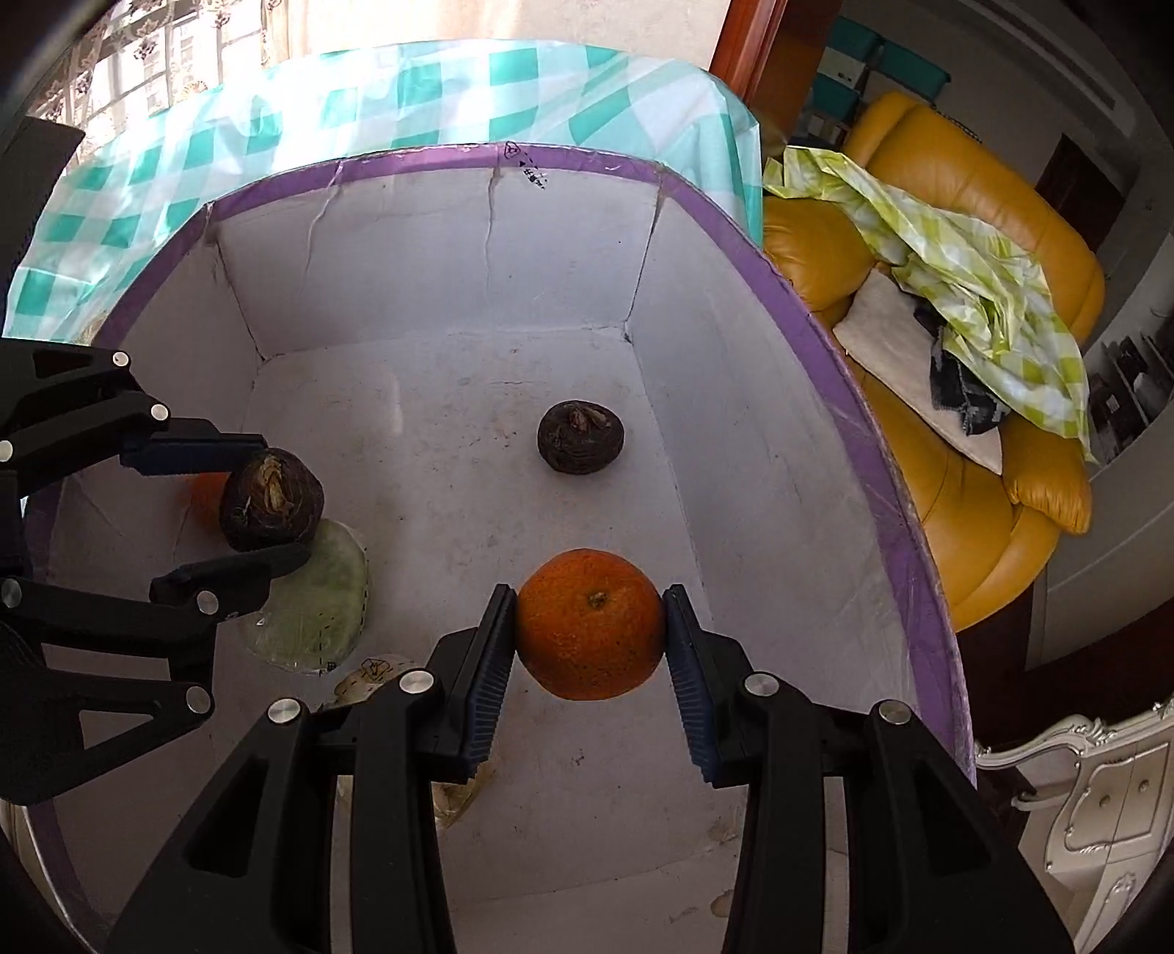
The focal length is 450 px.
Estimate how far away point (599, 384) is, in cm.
24.9
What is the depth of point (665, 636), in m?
0.108
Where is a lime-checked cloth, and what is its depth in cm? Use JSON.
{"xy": [596, 111], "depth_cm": 25.4}
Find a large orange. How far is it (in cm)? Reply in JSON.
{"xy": [588, 610], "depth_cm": 10.3}
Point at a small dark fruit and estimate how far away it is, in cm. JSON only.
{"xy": [580, 435], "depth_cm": 20.5}
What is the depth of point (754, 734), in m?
0.066
